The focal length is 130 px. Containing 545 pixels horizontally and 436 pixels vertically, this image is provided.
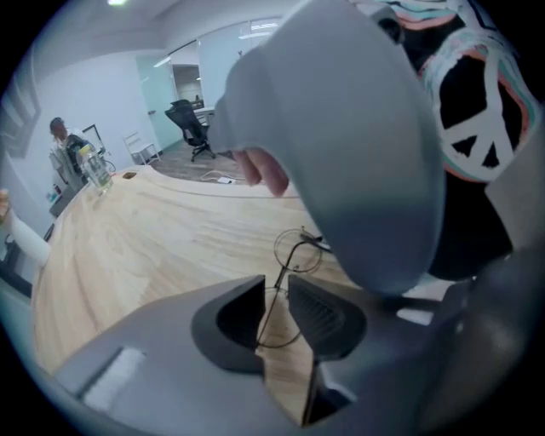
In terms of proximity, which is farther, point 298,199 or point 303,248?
point 298,199

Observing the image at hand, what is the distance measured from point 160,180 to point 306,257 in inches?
13.95

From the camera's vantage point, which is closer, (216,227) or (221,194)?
(216,227)

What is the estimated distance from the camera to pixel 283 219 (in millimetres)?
172

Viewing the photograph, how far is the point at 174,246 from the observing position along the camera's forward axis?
14.1 cm

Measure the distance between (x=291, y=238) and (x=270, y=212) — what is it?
4.8 cm

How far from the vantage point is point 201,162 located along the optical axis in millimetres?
1888

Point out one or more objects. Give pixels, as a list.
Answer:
- worktop (154,247)
- glasses (294,255)

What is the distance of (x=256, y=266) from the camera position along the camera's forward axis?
130 millimetres

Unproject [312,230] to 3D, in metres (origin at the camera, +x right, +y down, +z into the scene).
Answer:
(0.050, 0.023, 0.160)

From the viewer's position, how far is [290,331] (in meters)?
0.090

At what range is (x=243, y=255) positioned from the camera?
0.138 m

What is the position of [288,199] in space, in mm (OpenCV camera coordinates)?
(23, -20, 196)

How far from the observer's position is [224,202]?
193 millimetres

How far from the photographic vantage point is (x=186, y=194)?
0.207 metres

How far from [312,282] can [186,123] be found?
7.283ft

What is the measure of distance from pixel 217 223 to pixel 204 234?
2.3 centimetres

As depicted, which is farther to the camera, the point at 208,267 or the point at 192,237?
the point at 192,237
